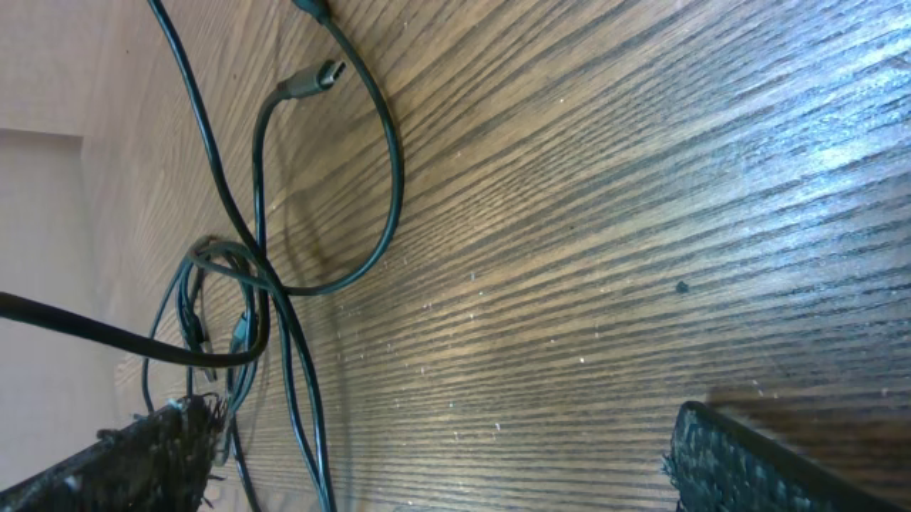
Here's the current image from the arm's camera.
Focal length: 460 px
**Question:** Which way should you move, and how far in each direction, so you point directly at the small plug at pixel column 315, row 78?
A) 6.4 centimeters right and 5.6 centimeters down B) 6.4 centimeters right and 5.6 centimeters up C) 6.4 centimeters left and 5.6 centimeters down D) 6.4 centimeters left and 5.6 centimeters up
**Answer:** D)

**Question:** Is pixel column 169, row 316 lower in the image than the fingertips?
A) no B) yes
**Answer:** A)

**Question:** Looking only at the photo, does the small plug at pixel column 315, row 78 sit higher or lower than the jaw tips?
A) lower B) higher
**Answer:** B)

